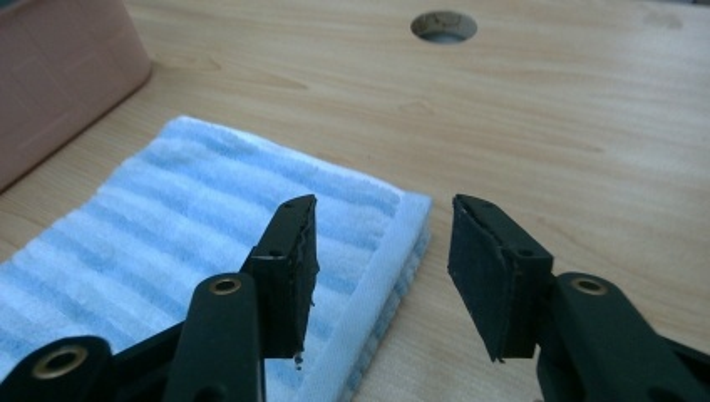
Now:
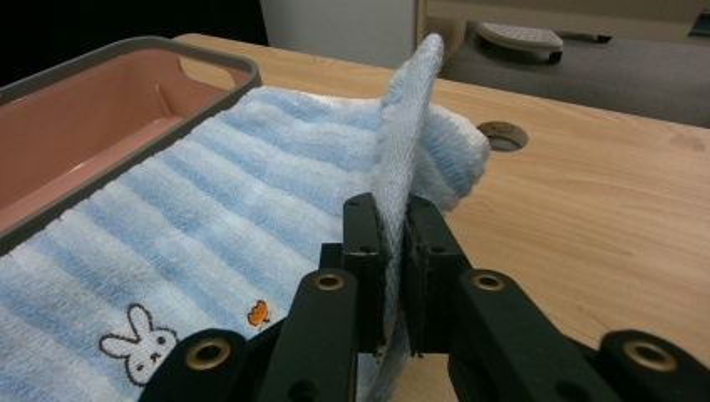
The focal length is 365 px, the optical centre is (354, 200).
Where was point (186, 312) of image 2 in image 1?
out of view
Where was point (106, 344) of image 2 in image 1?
out of view
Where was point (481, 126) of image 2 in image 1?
[420, 20]
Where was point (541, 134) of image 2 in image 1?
[492, 22]
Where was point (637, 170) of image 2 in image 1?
[605, 54]
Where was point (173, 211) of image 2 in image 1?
moved
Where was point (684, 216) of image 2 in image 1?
[661, 102]
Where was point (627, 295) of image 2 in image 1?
[598, 199]
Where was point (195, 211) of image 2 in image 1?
moved
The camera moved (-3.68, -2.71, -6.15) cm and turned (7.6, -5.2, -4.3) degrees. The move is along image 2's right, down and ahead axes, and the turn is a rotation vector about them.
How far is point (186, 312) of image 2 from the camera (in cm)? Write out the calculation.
Match in image 1: out of view, so can't triangulate
Depth ≈ 12.1 cm
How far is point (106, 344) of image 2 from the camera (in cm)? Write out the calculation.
Match in image 1: out of view, so can't triangulate
Depth ≈ 11.0 cm
